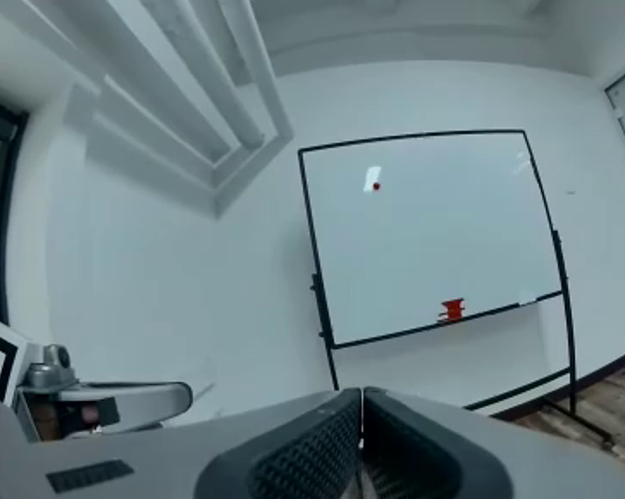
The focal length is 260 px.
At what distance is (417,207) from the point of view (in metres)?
1.08

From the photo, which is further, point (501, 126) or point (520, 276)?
point (501, 126)

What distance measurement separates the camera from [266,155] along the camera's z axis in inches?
61.55

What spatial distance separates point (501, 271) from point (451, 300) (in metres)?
0.29

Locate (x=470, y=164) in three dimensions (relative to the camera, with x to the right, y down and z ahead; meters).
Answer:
(0.742, -0.421, 1.064)

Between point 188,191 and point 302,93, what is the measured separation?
0.95 meters

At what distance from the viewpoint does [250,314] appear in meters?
1.45

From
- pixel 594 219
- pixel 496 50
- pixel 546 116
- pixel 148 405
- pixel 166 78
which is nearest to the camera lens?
pixel 148 405

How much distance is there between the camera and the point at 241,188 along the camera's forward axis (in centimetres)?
156.1

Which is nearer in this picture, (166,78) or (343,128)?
(166,78)

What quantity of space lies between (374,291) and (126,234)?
38.79 inches

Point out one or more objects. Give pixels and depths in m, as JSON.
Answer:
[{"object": "magnet", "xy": [376, 181], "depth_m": 1.114}]

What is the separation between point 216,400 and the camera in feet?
3.91

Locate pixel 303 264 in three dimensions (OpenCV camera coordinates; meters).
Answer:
(-0.049, 0.081, 1.440)

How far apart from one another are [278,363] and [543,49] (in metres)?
3.52

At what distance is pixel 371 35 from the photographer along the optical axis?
174.4 cm

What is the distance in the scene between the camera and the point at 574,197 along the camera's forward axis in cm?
121.2

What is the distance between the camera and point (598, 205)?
1.17m
